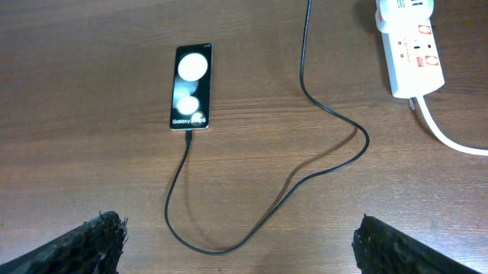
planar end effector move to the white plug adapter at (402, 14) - 236 mm right, then 85 mm up
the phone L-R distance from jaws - 91 mm left
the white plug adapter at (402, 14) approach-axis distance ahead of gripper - 336 mm
